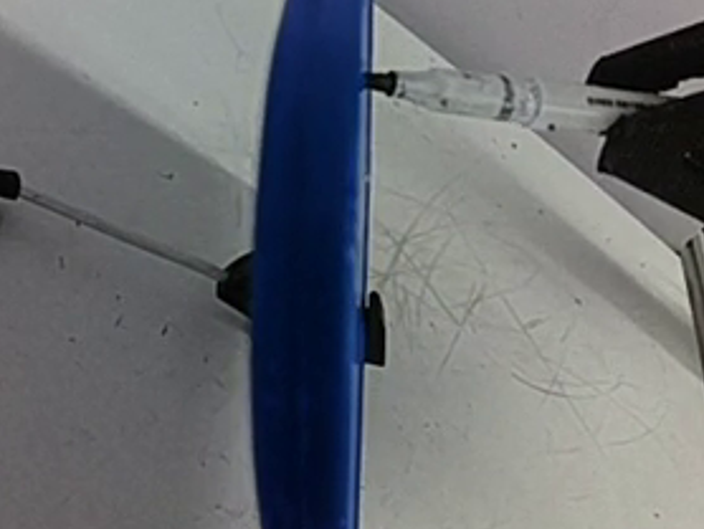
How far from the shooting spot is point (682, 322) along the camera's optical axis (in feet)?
2.088

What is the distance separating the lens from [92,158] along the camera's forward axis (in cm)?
34.9

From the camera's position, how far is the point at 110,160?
0.355 m

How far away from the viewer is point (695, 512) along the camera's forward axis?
448 mm

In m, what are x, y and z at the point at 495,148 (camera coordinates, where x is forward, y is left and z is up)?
(0.642, -0.108, 0.087)

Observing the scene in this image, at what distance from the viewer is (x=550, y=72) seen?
29.26 inches

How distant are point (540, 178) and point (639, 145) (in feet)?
1.642

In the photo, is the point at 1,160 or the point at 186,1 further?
the point at 186,1

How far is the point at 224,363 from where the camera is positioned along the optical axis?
0.317m

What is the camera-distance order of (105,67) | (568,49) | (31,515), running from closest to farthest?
(31,515)
(105,67)
(568,49)

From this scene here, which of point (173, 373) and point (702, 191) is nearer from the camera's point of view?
point (702, 191)

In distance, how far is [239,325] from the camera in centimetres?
33.5

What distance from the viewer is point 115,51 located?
0.413m

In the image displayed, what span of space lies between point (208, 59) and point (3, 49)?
0.136m

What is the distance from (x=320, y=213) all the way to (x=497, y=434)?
35.7cm

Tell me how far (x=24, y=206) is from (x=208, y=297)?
0.080 m

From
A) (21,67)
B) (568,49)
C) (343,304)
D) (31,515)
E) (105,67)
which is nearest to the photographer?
(343,304)

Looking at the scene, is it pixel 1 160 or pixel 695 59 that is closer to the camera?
pixel 695 59

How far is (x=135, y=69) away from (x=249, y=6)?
6.42 inches

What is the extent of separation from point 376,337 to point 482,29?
0.443 metres

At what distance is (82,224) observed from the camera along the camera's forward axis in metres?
0.318

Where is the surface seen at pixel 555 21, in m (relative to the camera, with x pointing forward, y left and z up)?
(0.722, -0.180, 0.211)

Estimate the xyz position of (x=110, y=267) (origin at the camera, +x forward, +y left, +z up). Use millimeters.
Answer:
(313, 90, -2)
